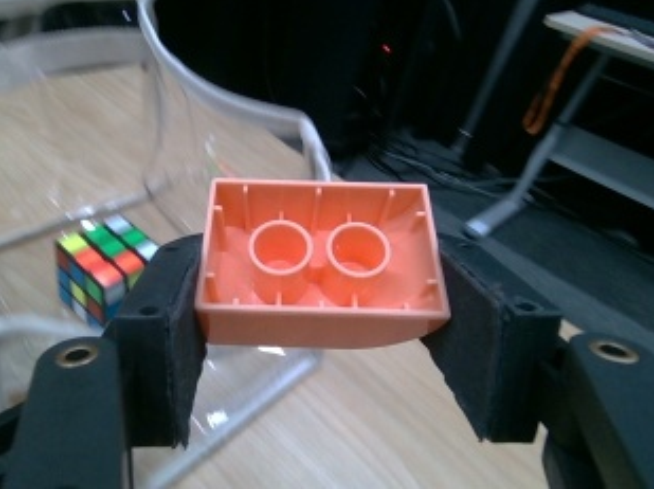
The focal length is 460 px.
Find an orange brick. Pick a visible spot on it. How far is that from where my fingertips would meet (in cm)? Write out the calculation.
Where the fingertips would meet: pixel (311, 262), depth ~ 11.2 cm
Orange brick: pixel (318, 261), depth ~ 8.6 cm
Forward = object depth - fingertip depth = 8.6 - 11.2 = -2.6 cm
Right of the fingertips ~ -0.1 cm
Down from the fingertips ~ -0.2 cm
Distance = sqrt(forward**2 + right**2 + down**2) = sqrt((-2.6)**2 + (-0.1)**2 + (-0.2)**2) = 2.6 cm
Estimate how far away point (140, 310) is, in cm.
6.8
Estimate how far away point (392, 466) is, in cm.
29.9
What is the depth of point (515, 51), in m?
1.78
